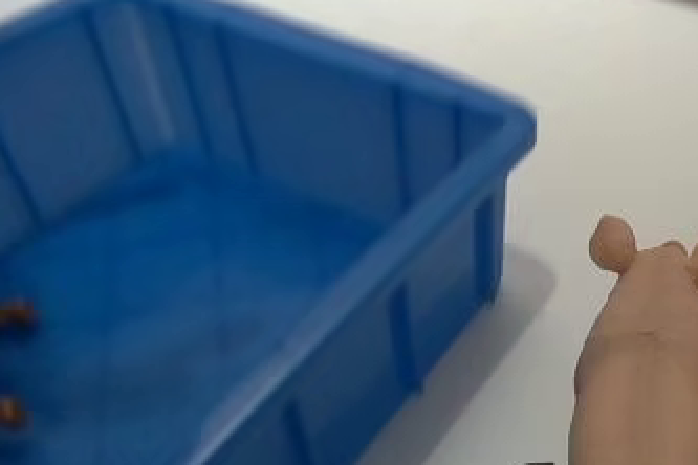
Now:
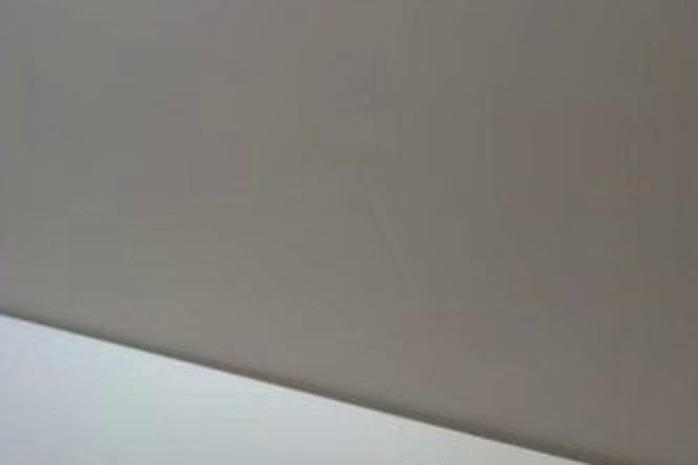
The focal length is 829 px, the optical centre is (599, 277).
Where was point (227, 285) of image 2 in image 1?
out of view
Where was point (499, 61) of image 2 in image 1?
out of view
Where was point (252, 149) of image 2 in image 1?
out of view
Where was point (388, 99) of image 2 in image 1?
out of view
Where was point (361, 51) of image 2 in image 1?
out of view
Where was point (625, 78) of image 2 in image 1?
out of view
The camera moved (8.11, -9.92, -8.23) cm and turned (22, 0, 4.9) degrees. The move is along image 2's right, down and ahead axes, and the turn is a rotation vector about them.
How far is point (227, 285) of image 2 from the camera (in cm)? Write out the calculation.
Same point in image 1: out of view, so can't triangulate
Depth by eye ≈ 69.5 cm
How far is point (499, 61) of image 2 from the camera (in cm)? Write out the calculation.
Same point in image 1: out of view, so can't triangulate
Depth by eye ≈ 52.7 cm
